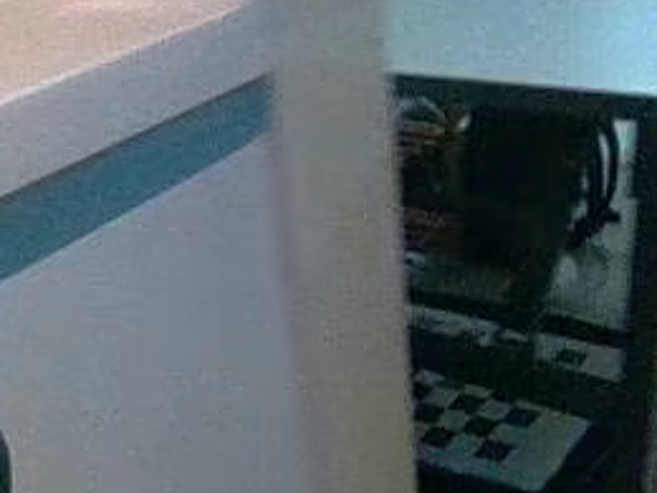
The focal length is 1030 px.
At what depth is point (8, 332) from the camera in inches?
15.66

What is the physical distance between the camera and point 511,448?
108.7 cm

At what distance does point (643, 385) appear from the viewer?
668mm

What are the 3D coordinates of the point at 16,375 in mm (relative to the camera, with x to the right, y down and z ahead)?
(-125, 52, 405)

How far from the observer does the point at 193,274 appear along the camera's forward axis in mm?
474

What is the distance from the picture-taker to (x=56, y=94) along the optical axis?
0.39 metres

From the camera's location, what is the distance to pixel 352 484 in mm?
619

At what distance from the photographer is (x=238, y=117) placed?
18.55 inches

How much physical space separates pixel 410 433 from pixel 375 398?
6.3 centimetres

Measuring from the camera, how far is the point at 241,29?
0.46 metres

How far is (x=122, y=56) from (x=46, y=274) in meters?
0.09

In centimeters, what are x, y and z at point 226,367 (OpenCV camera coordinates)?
(-5.1, 6.0, 50.7)
